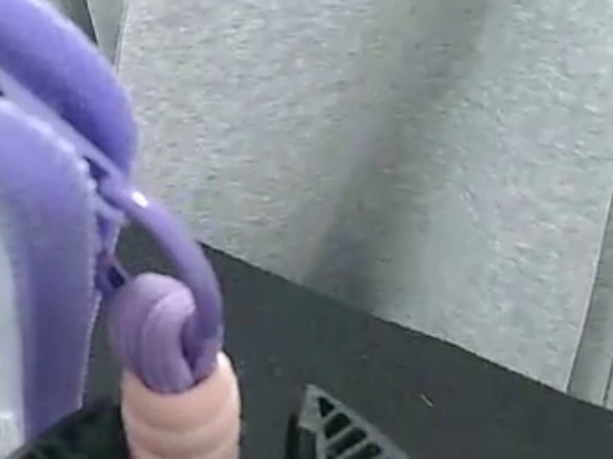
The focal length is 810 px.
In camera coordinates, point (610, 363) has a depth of 55.9 centimeters.
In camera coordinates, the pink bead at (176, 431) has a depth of 11.1 centimeters.
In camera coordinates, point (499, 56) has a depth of 44.4 centimeters.
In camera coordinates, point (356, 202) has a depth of 47.4 centimeters.
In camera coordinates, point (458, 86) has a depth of 45.0 centimeters.
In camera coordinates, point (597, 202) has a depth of 48.2 centimeters.
